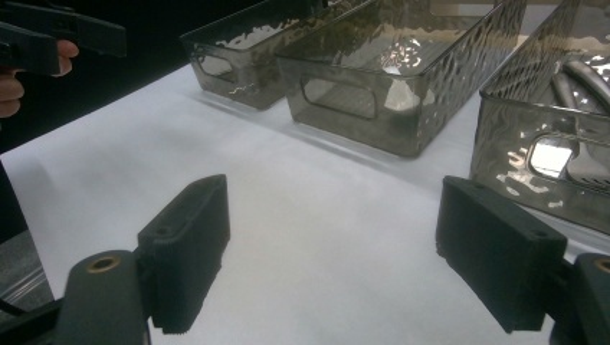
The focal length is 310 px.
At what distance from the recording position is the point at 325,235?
22.6 cm

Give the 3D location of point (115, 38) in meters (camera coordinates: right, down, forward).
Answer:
(-0.162, -0.116, 0.267)

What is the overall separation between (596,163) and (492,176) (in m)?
0.054

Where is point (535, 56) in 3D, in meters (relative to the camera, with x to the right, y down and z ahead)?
(0.189, -0.095, 0.254)

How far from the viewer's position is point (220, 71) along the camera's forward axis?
39.5 cm

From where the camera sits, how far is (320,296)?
7.57 inches

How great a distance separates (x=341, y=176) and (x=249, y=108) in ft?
0.600

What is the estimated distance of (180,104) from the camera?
0.448 m

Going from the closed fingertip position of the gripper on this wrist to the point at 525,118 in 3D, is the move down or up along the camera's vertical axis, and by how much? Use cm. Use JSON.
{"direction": "up", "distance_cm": 3.7}

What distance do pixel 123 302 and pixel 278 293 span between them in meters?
0.157

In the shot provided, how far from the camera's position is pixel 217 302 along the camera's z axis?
0.203m

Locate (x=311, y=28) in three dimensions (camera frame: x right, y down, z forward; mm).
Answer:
(9, -178, 385)

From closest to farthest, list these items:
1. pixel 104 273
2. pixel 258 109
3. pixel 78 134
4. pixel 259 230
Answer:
pixel 104 273
pixel 259 230
pixel 258 109
pixel 78 134

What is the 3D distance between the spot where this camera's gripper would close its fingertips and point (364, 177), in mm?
156

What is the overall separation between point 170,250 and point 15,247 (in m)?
1.583

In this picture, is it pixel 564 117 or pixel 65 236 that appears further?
pixel 65 236

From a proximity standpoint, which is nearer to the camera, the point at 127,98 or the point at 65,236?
the point at 65,236

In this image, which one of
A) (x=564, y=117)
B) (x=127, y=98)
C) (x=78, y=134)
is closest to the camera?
(x=564, y=117)

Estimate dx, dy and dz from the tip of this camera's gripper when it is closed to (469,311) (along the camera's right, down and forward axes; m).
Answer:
(0.081, 0.069, 0.056)

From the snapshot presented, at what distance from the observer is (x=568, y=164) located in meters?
0.171

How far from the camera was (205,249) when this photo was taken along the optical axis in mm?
77

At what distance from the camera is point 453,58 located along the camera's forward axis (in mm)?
248

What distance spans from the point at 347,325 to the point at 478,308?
0.072 meters

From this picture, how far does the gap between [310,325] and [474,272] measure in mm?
124

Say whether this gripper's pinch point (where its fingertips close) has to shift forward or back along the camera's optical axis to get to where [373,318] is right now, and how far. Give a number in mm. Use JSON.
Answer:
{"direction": "forward", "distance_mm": 64}

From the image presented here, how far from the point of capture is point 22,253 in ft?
3.803

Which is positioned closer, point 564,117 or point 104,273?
point 104,273
